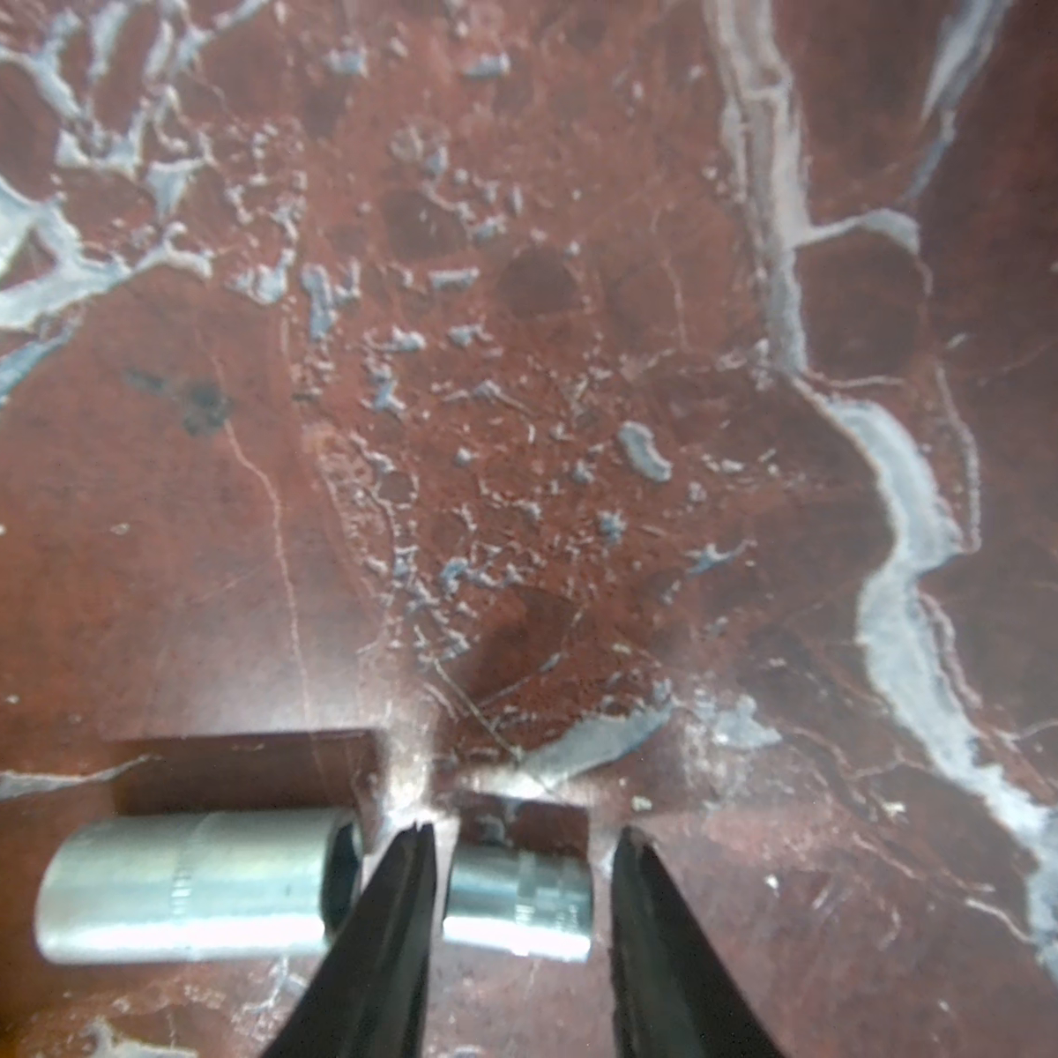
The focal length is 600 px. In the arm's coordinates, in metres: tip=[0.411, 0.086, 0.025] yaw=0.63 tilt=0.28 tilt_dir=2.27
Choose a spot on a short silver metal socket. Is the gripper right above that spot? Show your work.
Short silver metal socket: pixel (516, 902)
Spot straight below the gripper: (519, 858)
Gap right in the image ≈ -0.001 m
Gap up in the image ≈ -0.004 m
Image right, in the arm's axes = (cos(yaw), sin(yaw)) = (cos(0.63), sin(0.63)) = (0.808, 0.589)
Image up, in the arm's axes = (-sin(yaw), cos(yaw)) = (-0.589, 0.808)
Move = gap right × image right + gap up × image up = -0.001 × (0.808, 0.589) + (-0.004) × (-0.589, 0.808) = (0.002, -0.004) m
Target = tip + move = (0.411, 0.086) + (0.002, -0.004) = (0.413, 0.082) m
Distance to move = √(0.002² + (-0.004)²) = 0.004 m
Lined up (within 0.02 m)? 0.004 < 0.02, so yes
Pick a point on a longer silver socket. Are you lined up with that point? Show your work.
Longer silver socket: pixel (188, 893)
Spot straight below the gripper: (519, 858)
Gap right in the image ≈ -0.052 m
Gap up in the image ≈ -0.003 m
Image right, in the arm's axes = (cos(yaw), sin(yaw)) = (cos(0.63), sin(0.63)) = (0.808, 0.589)
Image up, in the arm's axes = (-sin(yaw), cos(yaw)) = (-0.589, 0.808)
Move = gap right × image right + gap up × image up = -0.052 × (0.808, 0.589) + (-0.003) × (-0.589, 0.808) = (-0.040, -0.033) m
Target = tip + move = (0.411, 0.086) + (-0.040, -0.033) = (0.371, 0.053) m
Distance to move = √((-0.040)² + (-0.033)²) = 0.052 m
Lined up (within 0.02 m)? 0.052 ≥ 0.02, so no
